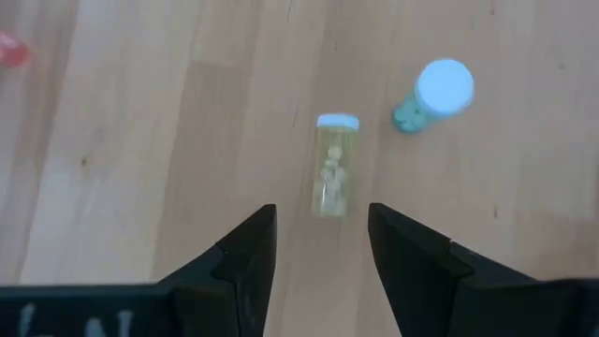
Determine whether the yellow bottle at (333, 176) or the green bottle at (432, 96) is closer to the camera. the green bottle
Can the hand, opened 0.01 meters, get around the yellow bottle at (333, 176)? no
Give an estimate of the overall length of the yellow bottle at (333, 176). 0.068 meters
Could you work out the distance between the table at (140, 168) and the green bottle at (432, 96)? 0.194 meters
What is the distance between the camera and the table? 0.215 meters
